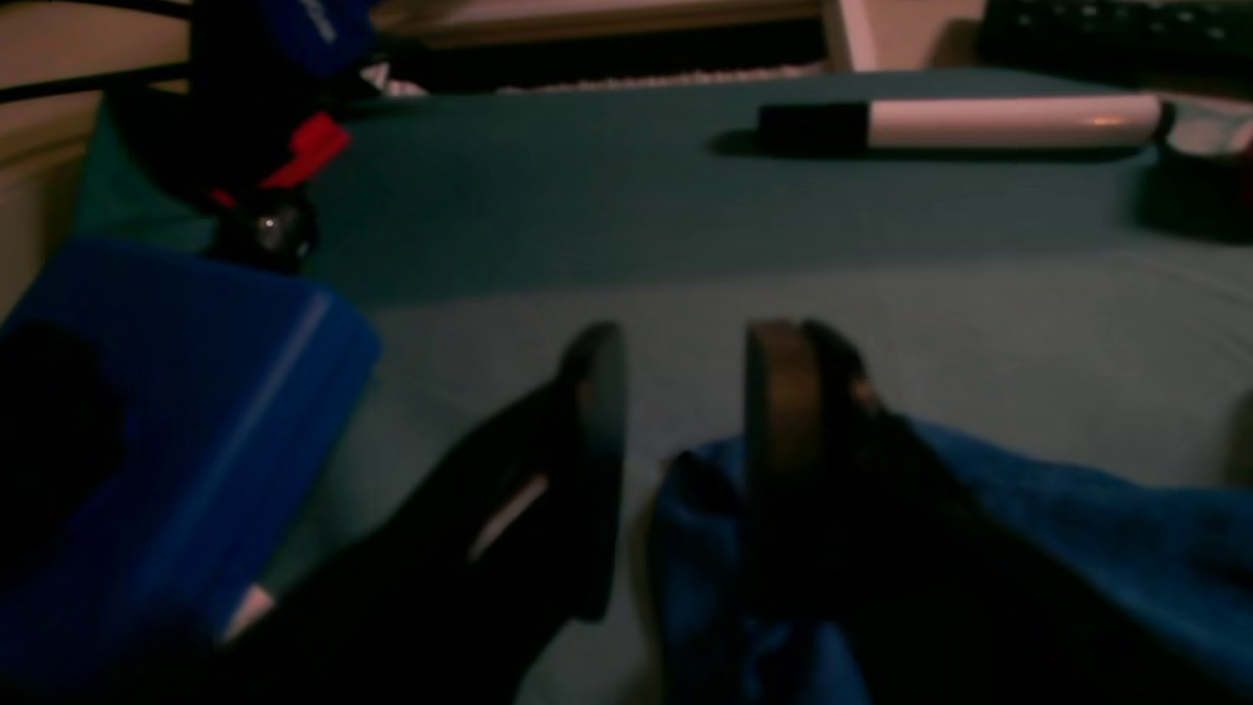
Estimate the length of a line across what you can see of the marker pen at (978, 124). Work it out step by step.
True size ≈ 14.6 cm
Edge pixels: (757, 130), (1171, 119)
Size in the image = √((1171 − 757)² + (130 − 119)²) = 414 px
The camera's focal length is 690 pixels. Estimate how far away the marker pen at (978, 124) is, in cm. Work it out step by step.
Distance from the camera = focal length × true size / size in the image = 690 × 14.6 / 414 = 24.3 cm
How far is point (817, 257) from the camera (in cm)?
24.0
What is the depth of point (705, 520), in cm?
18.8
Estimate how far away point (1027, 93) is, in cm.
25.5
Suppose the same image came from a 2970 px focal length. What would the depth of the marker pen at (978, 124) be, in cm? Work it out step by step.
Distance from the camera = focal length × true size / size in the image = 2970 × 14.6 / 414 = 104.7 cm
